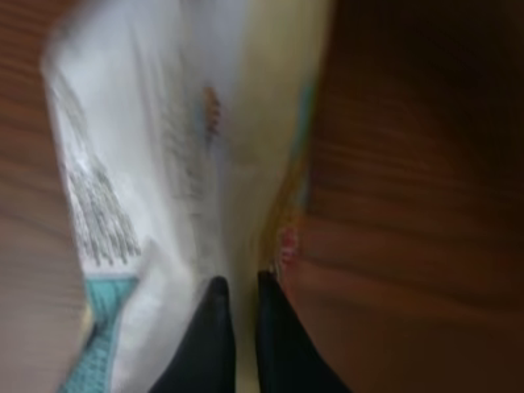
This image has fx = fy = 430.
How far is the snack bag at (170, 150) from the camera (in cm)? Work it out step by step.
Actual span ≈ 12.7 cm
Edges: (55, 134), (304, 169)
Span in pixels = √((304 - 55)² + (169 - 134)²) = 251 px
Depth = focal length · actual span / span in pixels = 430 · 12.7 / 251 = 21.8 cm
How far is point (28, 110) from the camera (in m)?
0.213
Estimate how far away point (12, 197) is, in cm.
21.5
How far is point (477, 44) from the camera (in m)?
0.240
